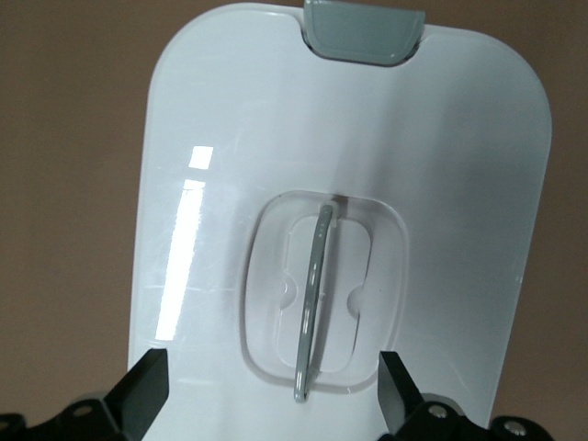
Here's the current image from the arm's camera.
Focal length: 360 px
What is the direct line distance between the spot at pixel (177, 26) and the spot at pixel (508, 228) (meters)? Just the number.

0.216

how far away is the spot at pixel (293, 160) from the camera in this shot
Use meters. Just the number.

0.201

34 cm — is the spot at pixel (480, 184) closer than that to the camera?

yes

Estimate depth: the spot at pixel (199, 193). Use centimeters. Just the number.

20.6

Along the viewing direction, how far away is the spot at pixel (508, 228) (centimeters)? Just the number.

20.2

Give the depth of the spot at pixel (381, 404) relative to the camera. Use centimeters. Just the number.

14.4

